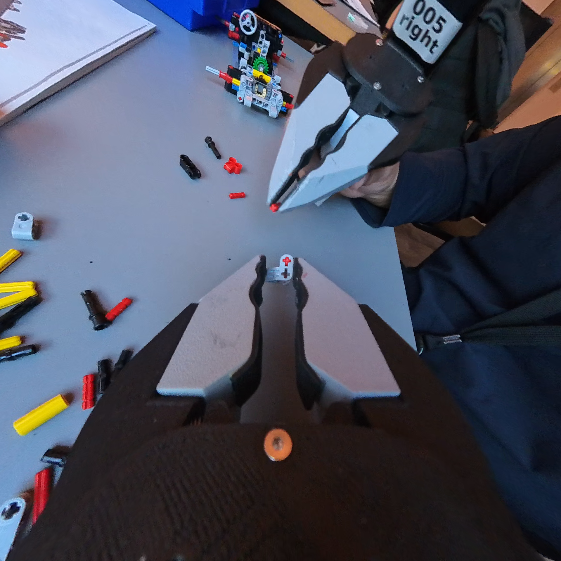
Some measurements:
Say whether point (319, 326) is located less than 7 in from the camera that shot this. Yes.
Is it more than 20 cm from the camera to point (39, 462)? No.
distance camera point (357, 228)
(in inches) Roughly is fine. 11
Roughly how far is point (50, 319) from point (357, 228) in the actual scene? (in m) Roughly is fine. 0.28
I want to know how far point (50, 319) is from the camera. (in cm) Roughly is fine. 12
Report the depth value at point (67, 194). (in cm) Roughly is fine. 16
